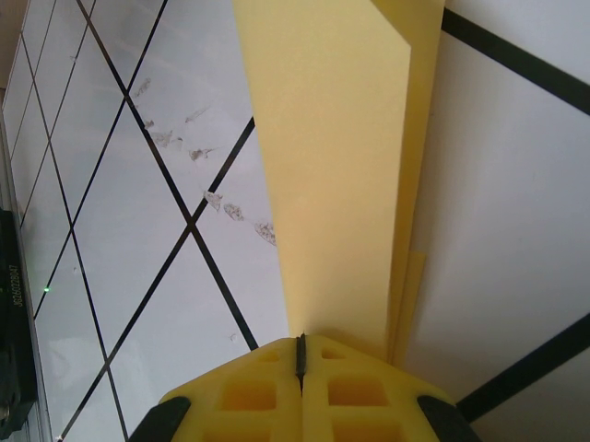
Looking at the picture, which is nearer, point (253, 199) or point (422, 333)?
point (422, 333)

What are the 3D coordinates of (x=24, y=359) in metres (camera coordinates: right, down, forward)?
(-0.204, 0.102, 0.273)

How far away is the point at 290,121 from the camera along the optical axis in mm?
99

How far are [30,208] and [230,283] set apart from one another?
0.284 meters

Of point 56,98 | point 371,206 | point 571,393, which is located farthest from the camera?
point 56,98

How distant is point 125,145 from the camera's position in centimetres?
19.0

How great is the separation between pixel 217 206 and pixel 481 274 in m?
0.091

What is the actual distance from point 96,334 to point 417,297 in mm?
185

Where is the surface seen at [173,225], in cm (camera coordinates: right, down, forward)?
(-5.0, 0.0, 15.2)

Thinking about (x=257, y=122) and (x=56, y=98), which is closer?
(x=257, y=122)

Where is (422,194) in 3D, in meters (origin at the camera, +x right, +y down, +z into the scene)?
(0.029, -0.007, 0.082)

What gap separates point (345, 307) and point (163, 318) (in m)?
0.094

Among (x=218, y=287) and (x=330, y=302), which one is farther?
(x=218, y=287)

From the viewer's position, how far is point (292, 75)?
0.317 ft

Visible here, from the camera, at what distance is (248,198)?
0.121 meters

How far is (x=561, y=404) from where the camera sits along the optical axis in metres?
0.062

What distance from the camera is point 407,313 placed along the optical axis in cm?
8.2

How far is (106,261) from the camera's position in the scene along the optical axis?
19.6cm

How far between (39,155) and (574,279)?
14.56 inches

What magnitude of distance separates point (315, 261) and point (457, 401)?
0.145ft

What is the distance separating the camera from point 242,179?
0.124 m

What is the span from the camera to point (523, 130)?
0.227ft

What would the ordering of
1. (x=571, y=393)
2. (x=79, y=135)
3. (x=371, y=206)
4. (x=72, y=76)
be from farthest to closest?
(x=72, y=76) → (x=79, y=135) → (x=371, y=206) → (x=571, y=393)
